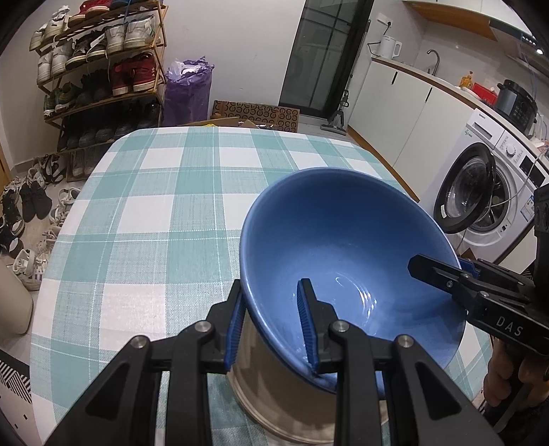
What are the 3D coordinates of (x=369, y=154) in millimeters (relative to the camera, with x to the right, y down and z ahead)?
(280, -205, 576)

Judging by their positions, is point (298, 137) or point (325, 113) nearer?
point (298, 137)

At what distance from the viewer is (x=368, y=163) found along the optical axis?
52.2cm

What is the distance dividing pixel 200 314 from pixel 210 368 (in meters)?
0.142

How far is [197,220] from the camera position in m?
0.273

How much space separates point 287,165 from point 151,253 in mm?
298

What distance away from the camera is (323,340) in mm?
72

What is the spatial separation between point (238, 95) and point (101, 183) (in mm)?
977

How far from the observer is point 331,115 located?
1.824 m

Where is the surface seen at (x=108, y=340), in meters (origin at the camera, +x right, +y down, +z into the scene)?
(-0.162, 0.113, 0.141)

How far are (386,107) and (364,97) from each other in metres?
0.319

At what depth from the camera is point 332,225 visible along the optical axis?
0.635 feet

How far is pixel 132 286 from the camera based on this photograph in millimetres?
189

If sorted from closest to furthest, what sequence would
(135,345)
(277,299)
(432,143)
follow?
(135,345), (277,299), (432,143)

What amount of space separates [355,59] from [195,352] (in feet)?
7.024

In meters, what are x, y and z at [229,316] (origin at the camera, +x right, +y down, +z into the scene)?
(-0.019, 0.040, 0.085)

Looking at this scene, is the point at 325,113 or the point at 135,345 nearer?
the point at 135,345

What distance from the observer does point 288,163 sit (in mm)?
419

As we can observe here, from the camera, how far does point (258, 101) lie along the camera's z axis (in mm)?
1076

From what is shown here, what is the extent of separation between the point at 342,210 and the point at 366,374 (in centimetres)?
15.6

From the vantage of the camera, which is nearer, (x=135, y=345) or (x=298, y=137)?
(x=135, y=345)

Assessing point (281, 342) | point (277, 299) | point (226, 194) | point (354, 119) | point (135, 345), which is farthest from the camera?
point (354, 119)

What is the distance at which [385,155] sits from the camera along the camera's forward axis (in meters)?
1.505
